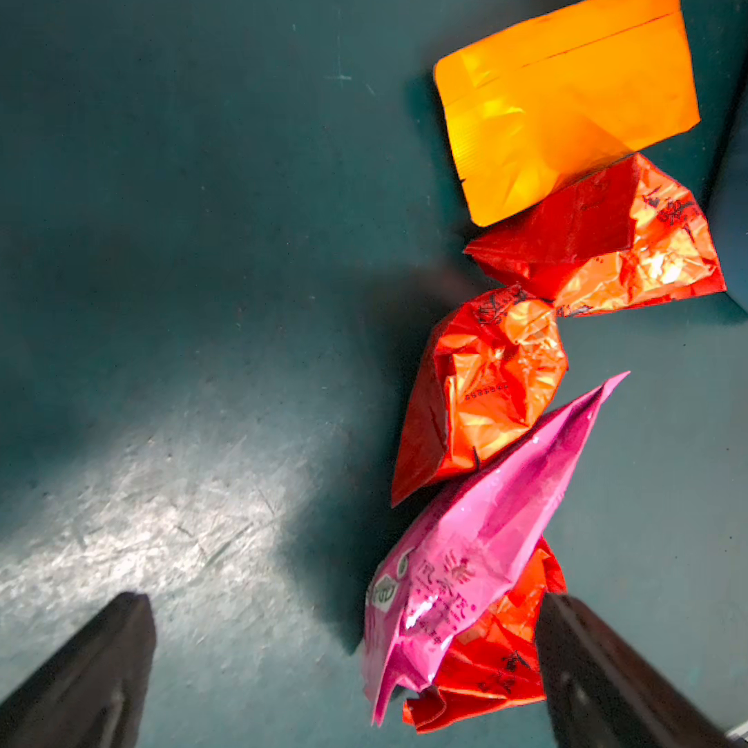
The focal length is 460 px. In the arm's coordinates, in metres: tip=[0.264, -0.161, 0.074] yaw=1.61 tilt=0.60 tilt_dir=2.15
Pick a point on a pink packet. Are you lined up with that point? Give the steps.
Pink packet: pixel (461, 553)
Going straight down, the gripper lands at: (246, 496)
Offset right in the image ~ 0.059 m
Offset up in the image ~ -0.017 m
Image right, in the arm's axes = (cos(yaw), sin(yaw)) = (cos(1.61), sin(1.61)) = (-0.039, 0.999)
Image up, in the arm's axes = (-sin(yaw), cos(yaw)) = (-0.999, -0.039)
Move = offset right * image right + offset up * image up = 0.059 * (-0.039, 0.999) + (-0.017) * (-0.999, -0.039) = (0.015, 0.060) m
New position = tip + move = (0.264, -0.161) + (0.015, 0.060) = (0.279, -0.101) m
Length of the move = sqrt(0.015**2 + 0.060**2) = 0.062 m
Lined up (within 0.02 m)? 0.062 >= 0.02, so no
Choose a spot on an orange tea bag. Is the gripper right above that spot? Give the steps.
Orange tea bag: pixel (572, 90)
Going straight down, the gripper lands at: (246, 496)
Offset right in the image ~ 0.118 m
Offset up in the image ~ 0.128 m
Image right, in the arm's axes = (cos(yaw), sin(yaw)) = (cos(1.61), sin(1.61)) = (-0.039, 0.999)
Image up, in the arm's axes = (-sin(yaw), cos(yaw)) = (-0.999, -0.039)
Move = offset right * image right + offset up * image up = 0.118 * (-0.039, 0.999) + 0.128 * (-0.999, -0.039) = (-0.132, 0.113) m
New position = tip + move = (0.264, -0.161) + (-0.132, 0.113) = (0.132, -0.048) m
Length of the move = sqrt((-0.132)**2 + 0.113**2) = 0.174 m
Lined up (within 0.02 m)? 0.174 >= 0.02, so no
